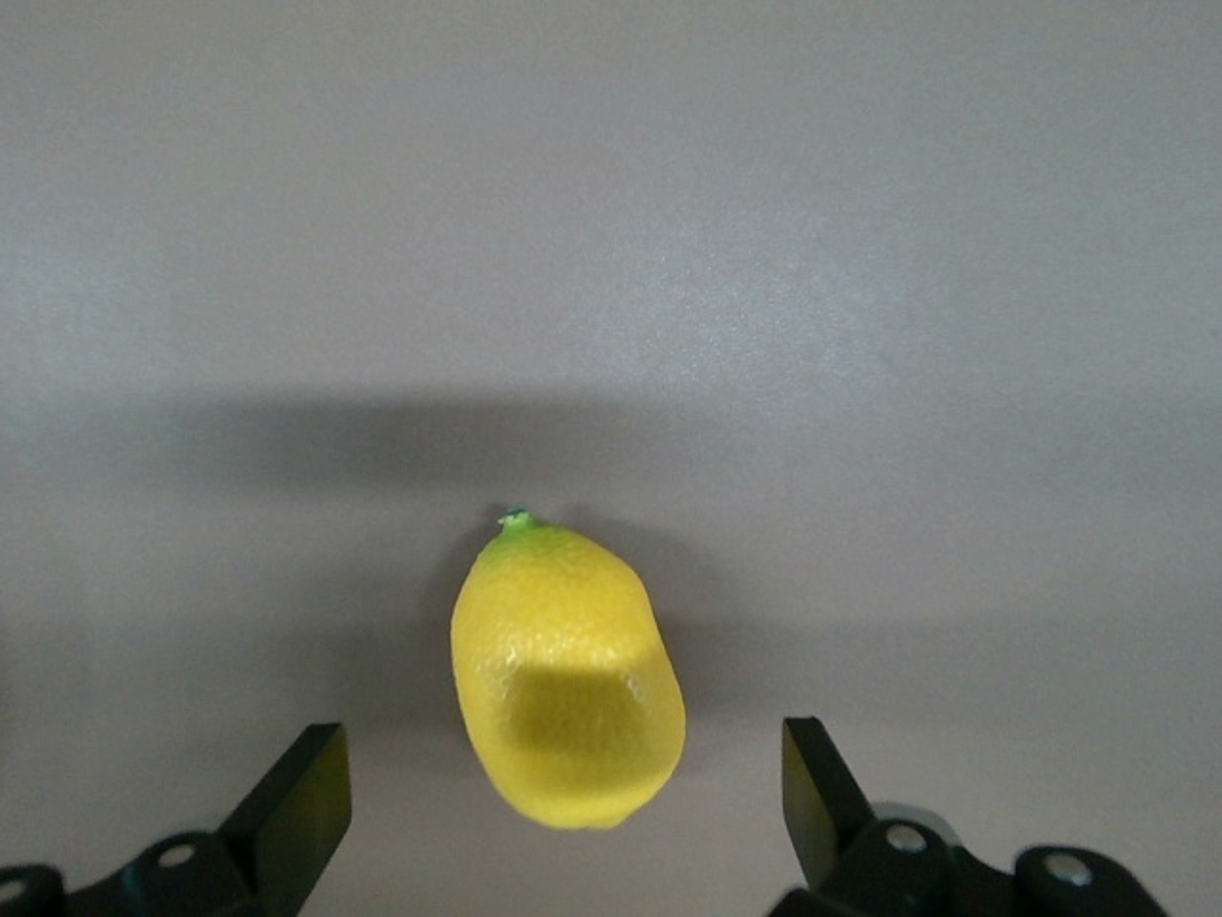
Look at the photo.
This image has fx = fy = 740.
Determine the length of the lemon. Roughly 9.0 cm.
What's the minimum gripper opening that fits around the lemon? 5.5 cm
In this picture, how far from the camera is the lemon? Roughly 18.2 cm.
